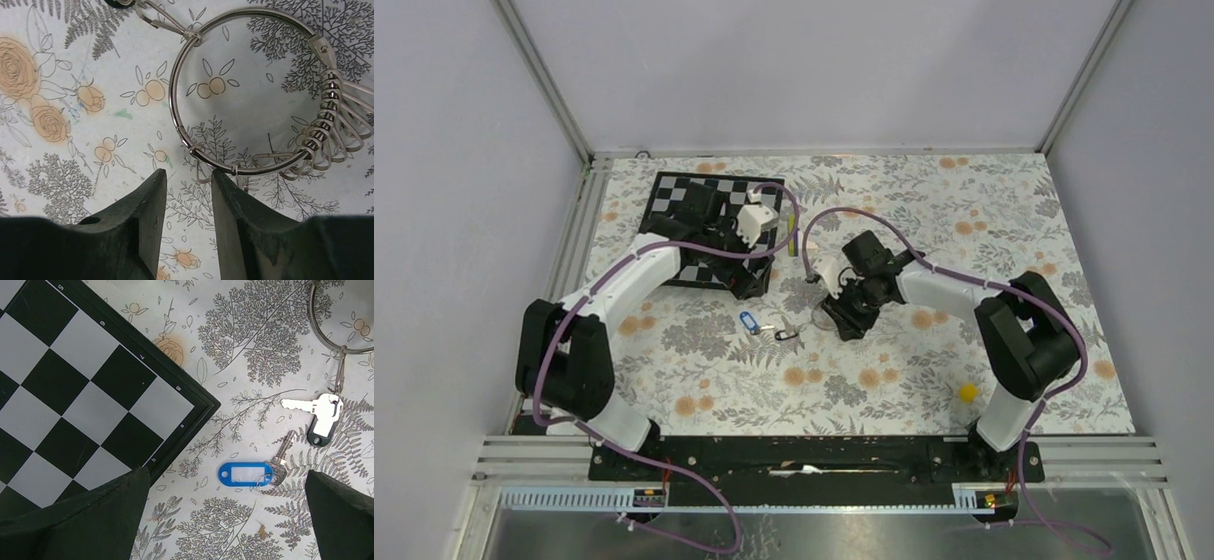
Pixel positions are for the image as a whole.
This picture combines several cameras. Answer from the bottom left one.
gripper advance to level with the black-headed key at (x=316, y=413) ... 10.2 cm.
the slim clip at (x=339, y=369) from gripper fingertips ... 16.2 cm.
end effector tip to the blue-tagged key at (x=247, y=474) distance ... 11.1 cm.
